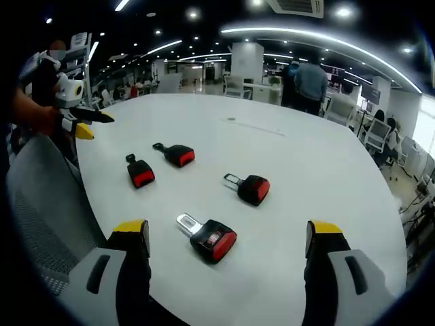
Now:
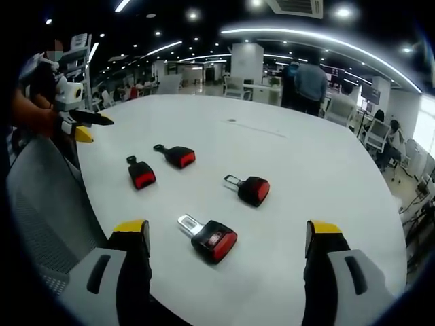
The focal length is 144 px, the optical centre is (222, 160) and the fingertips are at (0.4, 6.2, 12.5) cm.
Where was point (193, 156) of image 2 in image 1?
[192, 155]
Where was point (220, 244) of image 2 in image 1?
[219, 243]
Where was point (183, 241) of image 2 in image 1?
[182, 240]
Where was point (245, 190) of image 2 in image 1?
[244, 189]
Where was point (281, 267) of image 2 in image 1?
[281, 266]
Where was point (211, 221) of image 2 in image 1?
[210, 220]
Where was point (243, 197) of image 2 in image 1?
[243, 196]
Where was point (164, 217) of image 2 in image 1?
[164, 216]
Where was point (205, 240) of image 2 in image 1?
[204, 239]
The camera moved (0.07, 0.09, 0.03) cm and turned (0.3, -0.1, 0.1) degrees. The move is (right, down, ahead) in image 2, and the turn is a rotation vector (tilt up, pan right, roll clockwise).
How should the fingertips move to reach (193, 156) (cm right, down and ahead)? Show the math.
Match in image 1: (192, 155)
Lens distortion: small
With the camera's turn undone = (192, 155) rotated by (-0.3, 0.1, -0.1) degrees = (192, 156)
Parallax in x = 192 - 193 = -1 px, too small to triangulate
Depth by eye ≈ 34.9 cm
Right of the camera = (x - centre x) · depth / focal length = (193 - 222) · 34.9 / 144 = -7.0 cm
Down from the camera = (y - centre y) · depth / focal length = (156 - 160) · 34.9 / 144 = -1.0 cm
From the fingertips = (right, down, depth) - fingertips = (-7.0, -1.0, 34.9) - (0.4, 6.2, 12.5) = (-7.4, -7.2, 22.4) cm
Between the fingers? no
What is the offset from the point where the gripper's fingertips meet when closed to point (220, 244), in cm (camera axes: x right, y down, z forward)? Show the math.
Match in image 1: (219, 243)
Lens distortion: too large to triangulate
Depth by eye ≈ 15.8 cm
Right of the camera ≈ -0.2 cm
Down from the camera ≈ 10.4 cm
From the fingertips = (right, down, depth) - fingertips = (-0.2, 10.4, 15.8) - (0.4, 6.2, 12.5) = (-0.6, 4.2, 3.3) cm
Between the fingers? no
